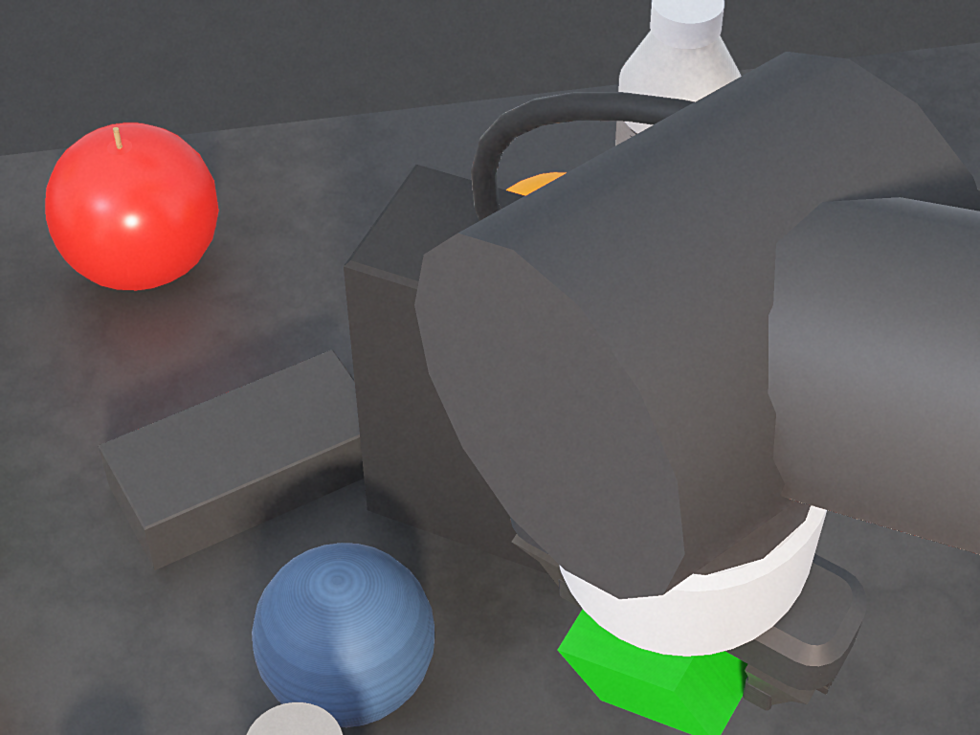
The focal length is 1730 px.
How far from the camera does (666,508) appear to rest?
33.9cm

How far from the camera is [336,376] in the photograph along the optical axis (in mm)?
728

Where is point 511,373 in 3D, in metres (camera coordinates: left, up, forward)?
(-0.005, -0.001, 0.365)

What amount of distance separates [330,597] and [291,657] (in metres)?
0.025

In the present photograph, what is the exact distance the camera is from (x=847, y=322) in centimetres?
33.1

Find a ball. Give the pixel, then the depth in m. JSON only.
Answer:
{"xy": [344, 633], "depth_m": 0.602}

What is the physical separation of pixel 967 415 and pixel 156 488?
43.3 centimetres

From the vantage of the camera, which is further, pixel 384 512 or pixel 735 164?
pixel 384 512

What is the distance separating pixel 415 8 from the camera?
2.288 metres

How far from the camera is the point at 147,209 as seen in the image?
75.5 cm

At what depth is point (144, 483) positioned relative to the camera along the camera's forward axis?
2.265 ft

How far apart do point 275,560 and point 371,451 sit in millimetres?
62

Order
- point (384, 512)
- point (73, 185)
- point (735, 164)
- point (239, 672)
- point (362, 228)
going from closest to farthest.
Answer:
point (735, 164), point (239, 672), point (384, 512), point (73, 185), point (362, 228)

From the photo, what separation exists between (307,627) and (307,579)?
0.018m

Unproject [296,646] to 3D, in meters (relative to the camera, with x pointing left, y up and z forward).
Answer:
(0.068, -0.097, 0.605)

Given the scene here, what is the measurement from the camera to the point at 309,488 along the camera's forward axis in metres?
0.712

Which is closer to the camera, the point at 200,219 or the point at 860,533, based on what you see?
the point at 860,533

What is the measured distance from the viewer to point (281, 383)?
0.726 metres
